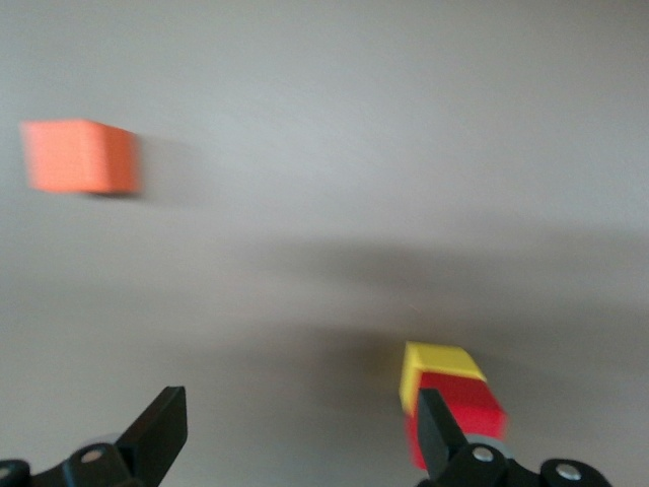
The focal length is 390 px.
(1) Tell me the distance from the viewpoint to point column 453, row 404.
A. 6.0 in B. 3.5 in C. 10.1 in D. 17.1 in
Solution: C.
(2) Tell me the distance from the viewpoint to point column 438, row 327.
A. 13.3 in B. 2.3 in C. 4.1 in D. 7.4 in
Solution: A.
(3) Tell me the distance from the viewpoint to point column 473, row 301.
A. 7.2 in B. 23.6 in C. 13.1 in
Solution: C.
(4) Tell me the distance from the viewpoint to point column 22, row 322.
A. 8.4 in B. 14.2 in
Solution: B.
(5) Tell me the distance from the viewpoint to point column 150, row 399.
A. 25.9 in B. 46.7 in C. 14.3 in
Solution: C.
